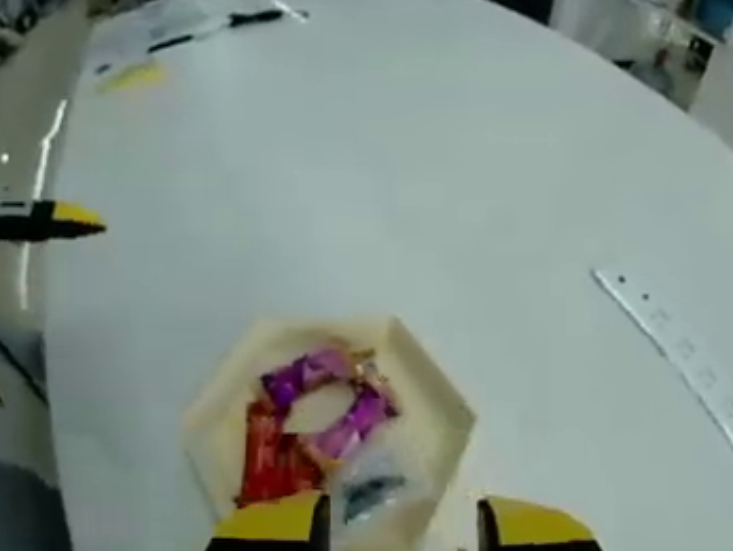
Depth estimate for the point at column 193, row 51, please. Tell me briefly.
Roughly 89.1 cm from the viewpoint.
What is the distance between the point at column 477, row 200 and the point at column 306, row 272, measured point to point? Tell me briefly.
Approximately 22.6 cm.
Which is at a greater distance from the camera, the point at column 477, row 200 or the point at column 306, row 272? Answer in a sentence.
The point at column 477, row 200, it's more distant.
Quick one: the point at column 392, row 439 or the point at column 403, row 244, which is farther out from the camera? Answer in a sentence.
The point at column 403, row 244 is further away.
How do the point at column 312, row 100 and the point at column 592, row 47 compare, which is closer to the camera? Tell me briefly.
Going with the point at column 312, row 100.
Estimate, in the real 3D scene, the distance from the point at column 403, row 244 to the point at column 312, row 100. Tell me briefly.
approx 35.6 cm
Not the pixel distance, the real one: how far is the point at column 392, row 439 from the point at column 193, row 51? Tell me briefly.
Approximately 95.1 cm.
